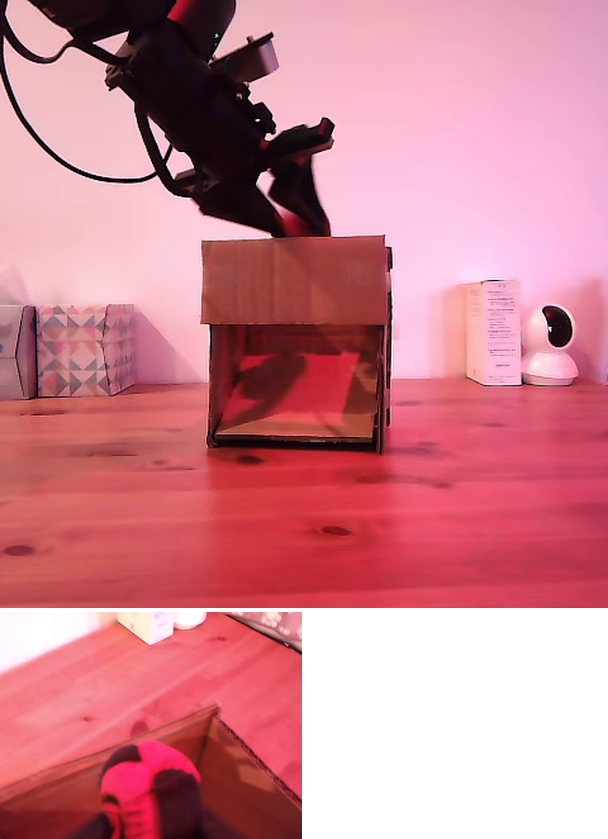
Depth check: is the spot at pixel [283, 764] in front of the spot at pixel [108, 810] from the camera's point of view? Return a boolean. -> false
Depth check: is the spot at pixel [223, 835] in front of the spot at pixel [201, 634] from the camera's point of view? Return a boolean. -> true
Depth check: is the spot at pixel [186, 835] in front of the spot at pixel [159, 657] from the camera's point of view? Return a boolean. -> true
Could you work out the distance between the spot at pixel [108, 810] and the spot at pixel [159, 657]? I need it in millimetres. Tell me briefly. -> Around 415 millimeters, point to point.
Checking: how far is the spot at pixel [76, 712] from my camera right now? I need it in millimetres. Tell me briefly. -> I'd estimate 407 millimeters.
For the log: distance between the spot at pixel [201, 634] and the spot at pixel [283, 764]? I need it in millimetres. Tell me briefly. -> I'd say 271 millimeters.
